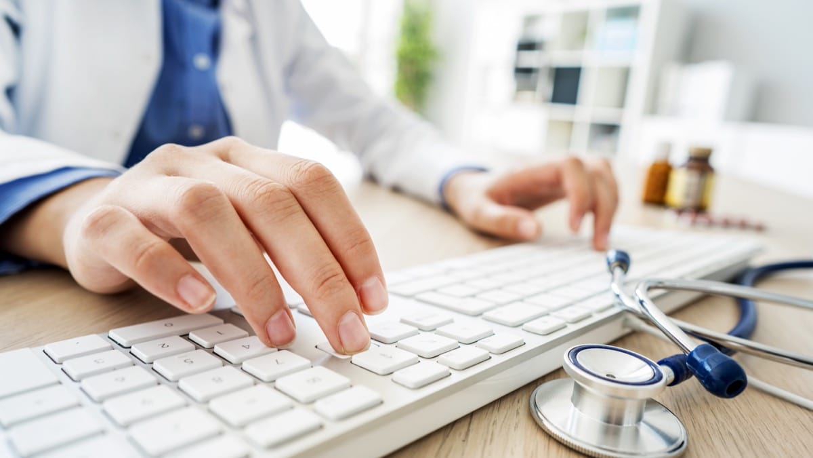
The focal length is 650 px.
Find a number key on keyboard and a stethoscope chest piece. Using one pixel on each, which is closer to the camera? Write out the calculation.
Number key on keyboard: pixel (174, 430), depth ≈ 15.9 cm
Stethoscope chest piece: pixel (608, 405), depth ≈ 18.7 cm
Depths: 15.9 < 18.7
Closer to the camera: number key on keyboard
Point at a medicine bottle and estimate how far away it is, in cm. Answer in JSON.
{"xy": [692, 182], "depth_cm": 59.7}
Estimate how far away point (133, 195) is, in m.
0.243
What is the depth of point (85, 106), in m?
0.451
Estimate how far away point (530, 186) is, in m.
0.510
